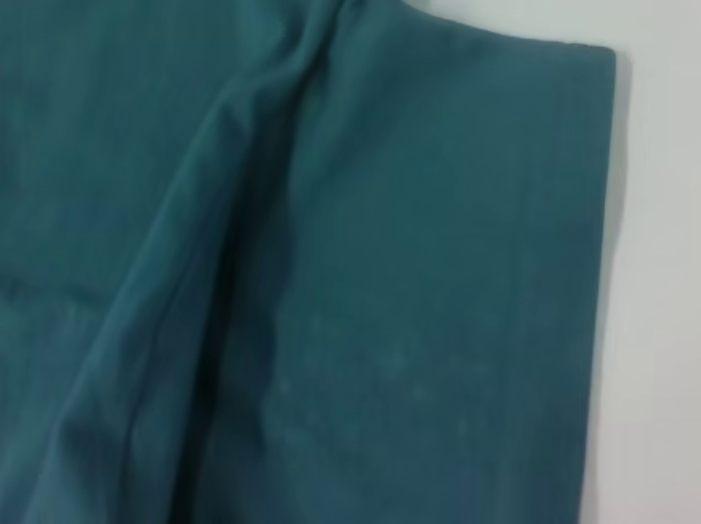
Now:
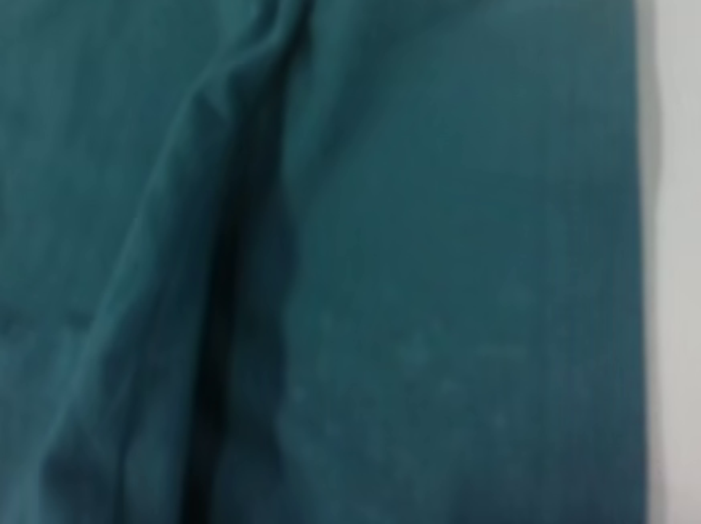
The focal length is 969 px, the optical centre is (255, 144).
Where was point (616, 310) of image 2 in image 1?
[572, 344]
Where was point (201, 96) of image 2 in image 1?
[226, 109]
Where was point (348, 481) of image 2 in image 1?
[326, 467]
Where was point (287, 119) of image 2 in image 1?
[298, 138]
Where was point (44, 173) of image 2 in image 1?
[59, 155]
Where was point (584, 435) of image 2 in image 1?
[534, 448]
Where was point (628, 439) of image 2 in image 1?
[570, 455]
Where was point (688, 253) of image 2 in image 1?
[638, 304]
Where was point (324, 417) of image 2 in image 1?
[309, 409]
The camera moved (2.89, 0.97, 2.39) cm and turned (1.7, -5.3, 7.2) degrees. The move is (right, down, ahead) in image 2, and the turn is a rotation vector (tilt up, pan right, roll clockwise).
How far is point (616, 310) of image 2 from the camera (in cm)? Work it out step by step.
Same point in image 1: (572, 344)
Lens distortion: small
With the camera's turn undone = (572, 344) rotated by (-1.7, 5.3, -7.2) degrees = (703, 333)
Shift in x = 703 - 616 = 87 px
Pixels from centre = 703 - 255 = 448 px
Depth = (focal length · move right - pixels from centre · move ahead) / shift = (969 · 2.89 - 448 · 2.39) / 87 = (2800.41 - 1070.72) / 87 = 1729.69 / 87 = 19.9 cm
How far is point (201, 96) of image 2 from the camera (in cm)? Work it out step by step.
Same point in image 1: (226, 109)
Lens distortion: small
With the camera's turn undone = (226, 109) rotated by (-1.7, 5.3, -7.2) degrees = (313, 136)
Shift in x = 313 - 201 = 112 px
Pixels from centre = 313 - 255 = 58 px
Depth = (focal length · move right - pixels from centre · move ahead) / shift = (969 · 2.89 - 58 · 2.39) / 112 = (2800.41 - 138.62) / 112 = 2661.79 / 112 = 23.8 cm
